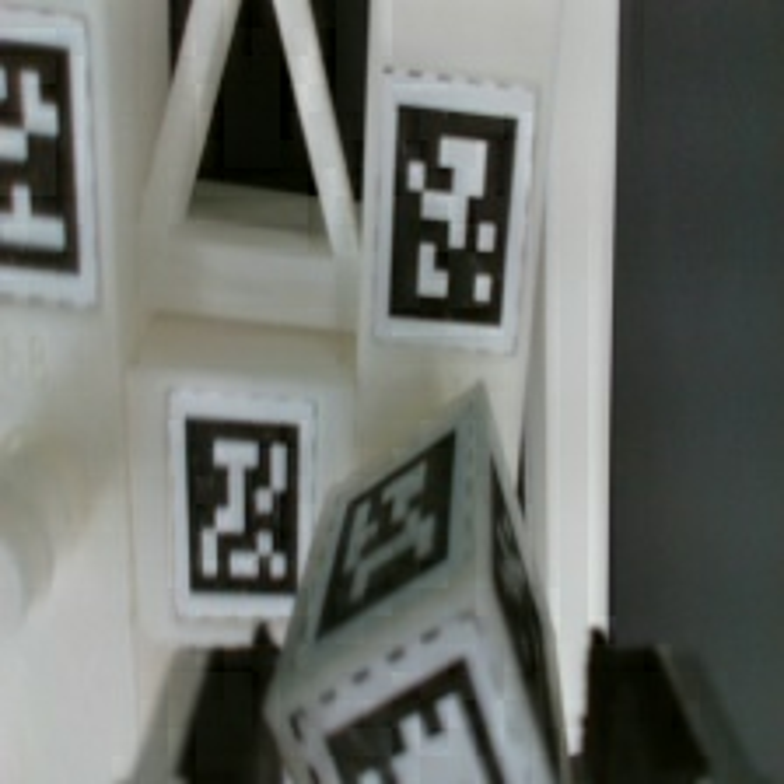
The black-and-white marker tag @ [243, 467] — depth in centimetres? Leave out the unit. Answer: 10.8
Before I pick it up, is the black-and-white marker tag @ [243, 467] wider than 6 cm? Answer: No
